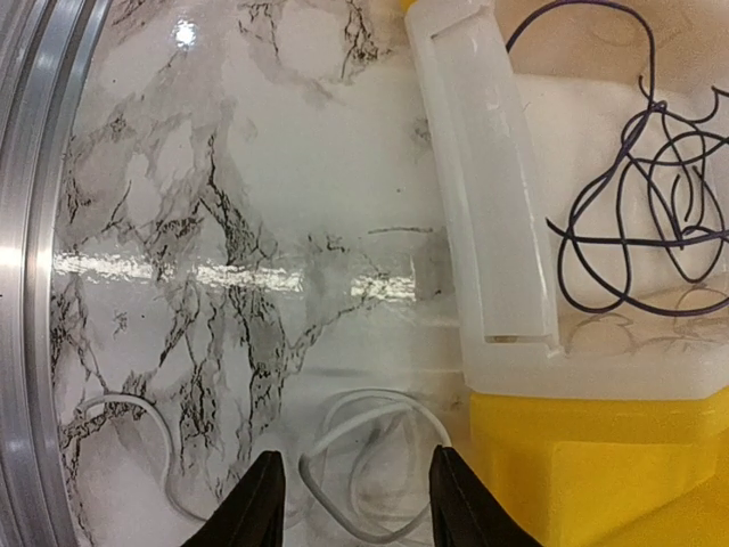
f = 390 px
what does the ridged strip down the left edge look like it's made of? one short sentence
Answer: It looks like shiny, silvery metal.
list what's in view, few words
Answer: white cord, dark cord, white bin, yellow bin, marbled surface, metal strip, gripper fingers
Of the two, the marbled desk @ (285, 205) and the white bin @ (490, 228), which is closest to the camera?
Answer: white bin
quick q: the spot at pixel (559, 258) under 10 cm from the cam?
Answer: No.
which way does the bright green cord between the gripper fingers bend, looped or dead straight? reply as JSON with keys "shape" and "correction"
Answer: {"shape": "looped", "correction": "the cord between the fingers is white, not bright green"}
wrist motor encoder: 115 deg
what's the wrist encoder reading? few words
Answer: 115 deg
